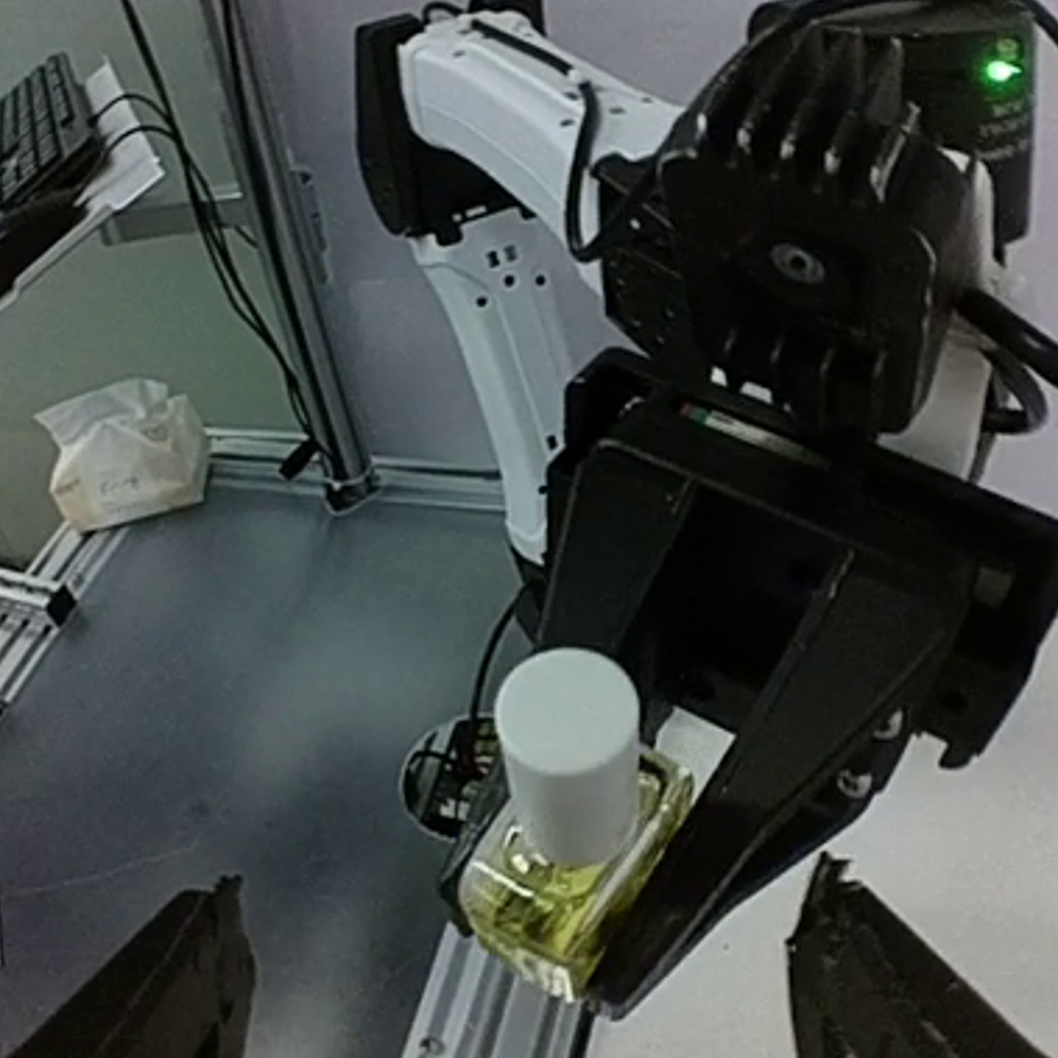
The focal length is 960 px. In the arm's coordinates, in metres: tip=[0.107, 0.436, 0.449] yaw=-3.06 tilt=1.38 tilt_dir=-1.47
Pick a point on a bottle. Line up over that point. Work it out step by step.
Bottle: pixel (595, 805)
Going straight down, the gripper lands: below the image
Offset right in the image ≈ 0.006 m
Offset up in the image ≈ 0.014 m
Image right, in the arm's axes = (cos(yaw), sin(yaw)) = (cos(-3.06), sin(-3.06)) = (-0.997, -0.082)
Image up, in the arm's axes = (-sin(yaw), cos(yaw)) = (0.082, -0.997)
Move = offset right × image right + offset up × image up = 0.006 × (-0.997, -0.082) + 0.014 × (0.082, -0.997) = (-0.005, -0.014) m
Goal = tip + move = (0.107, 0.436) + (-0.005, -0.014) = (0.102, 0.422) m
Length of the move = √((-0.005)² + (-0.014)²) = 0.015 m
Lined up before moving (within 0.02 m)? 0.015 < 0.02, so yes
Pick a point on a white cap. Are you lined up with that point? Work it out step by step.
White cap: pixel (565, 707)
Going straight down, the gripper lands: below the image
Offset right in the image ≈ 0.004 m
Offset up in the image ≈ 0.020 m
Image right, in the arm's axes = (cos(yaw), sin(yaw)) = (cos(-3.06), sin(-3.06)) = (-0.997, -0.082)
Image up, in the arm's axes = (-sin(yaw), cos(yaw)) = (0.082, -0.997)
Move = offset right × image right + offset up × image up = 0.004 × (-0.997, -0.082) + 0.020 × (0.082, -0.997) = (-0.002, -0.020) m
Goal = tip + move = (0.107, 0.436) + (-0.002, -0.020) = (0.105, 0.416) m
Length of the move = √((-0.002)² + (-0.020)²) = 0.02010 m
Lined up (within 0.02 m)? 0.02010 ≥ 0.02, so no
